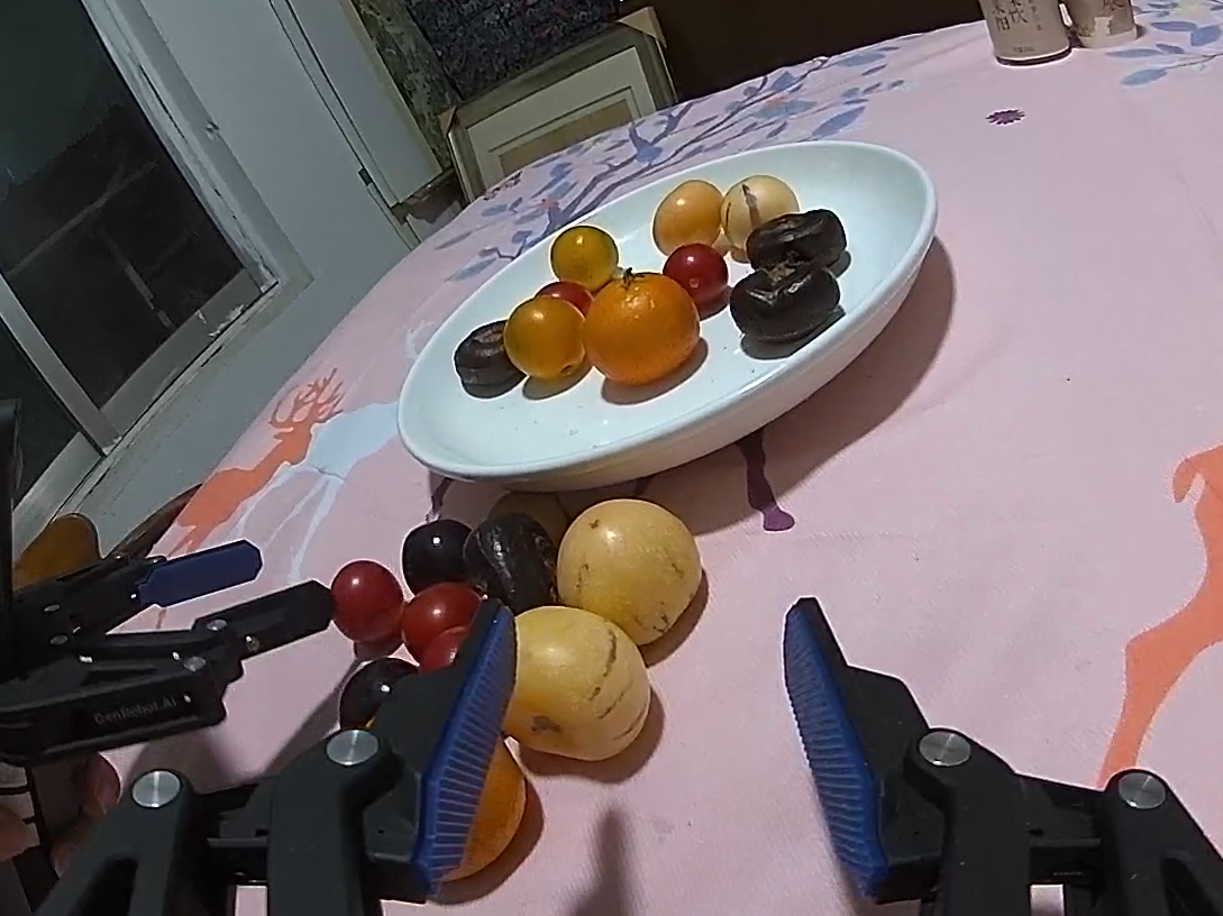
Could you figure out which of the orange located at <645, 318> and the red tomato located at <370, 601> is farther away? orange
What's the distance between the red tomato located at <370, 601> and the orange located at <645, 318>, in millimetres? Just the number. 143
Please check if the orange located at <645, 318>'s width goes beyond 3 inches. no
